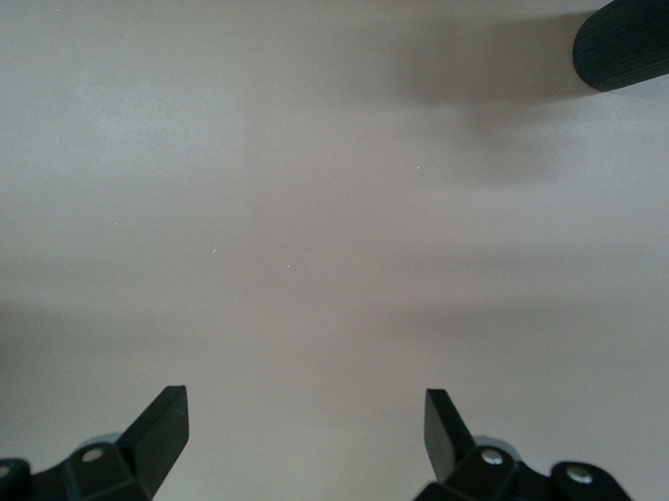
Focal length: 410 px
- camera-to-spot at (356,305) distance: 0.545 m
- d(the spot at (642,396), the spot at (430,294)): 0.350 m
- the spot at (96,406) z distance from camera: 0.566 m
